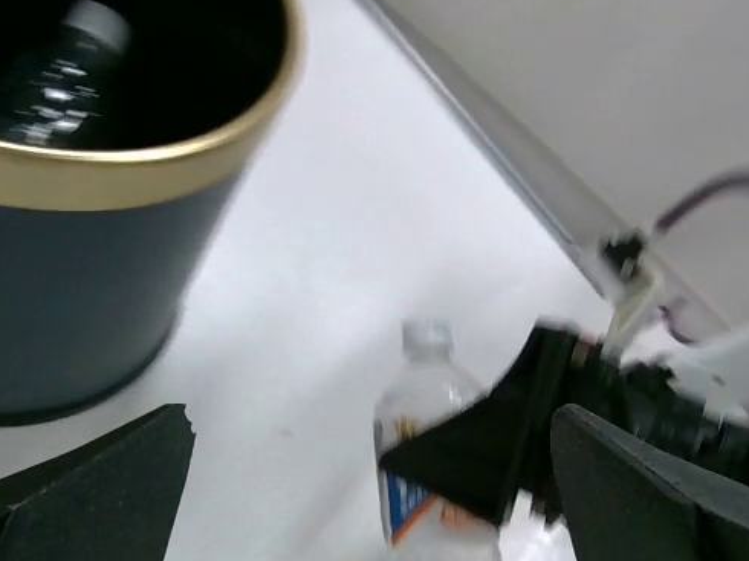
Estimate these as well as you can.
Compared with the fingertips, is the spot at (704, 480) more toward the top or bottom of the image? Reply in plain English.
The spot at (704, 480) is closer to the bottom edge than the fingertips.

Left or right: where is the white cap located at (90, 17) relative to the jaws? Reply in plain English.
Pretty sure it's left.

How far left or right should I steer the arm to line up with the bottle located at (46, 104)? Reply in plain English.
0.185 m left, approximately.

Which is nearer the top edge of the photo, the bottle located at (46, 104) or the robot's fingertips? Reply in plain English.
The bottle located at (46, 104) is nearer the top of the photo than the robot's fingertips.

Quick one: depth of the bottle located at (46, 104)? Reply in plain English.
Roughly 0.327 m from the viewpoint.

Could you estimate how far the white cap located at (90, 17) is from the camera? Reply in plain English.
Somewhere near 0.345 m.

